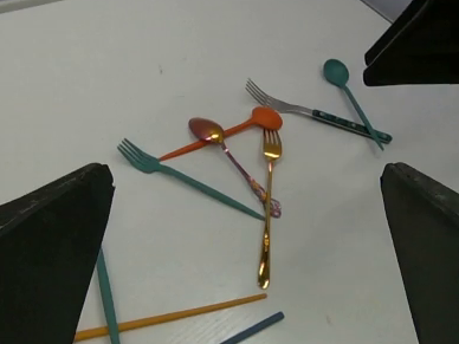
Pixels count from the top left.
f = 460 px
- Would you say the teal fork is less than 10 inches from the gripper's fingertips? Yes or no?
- No.
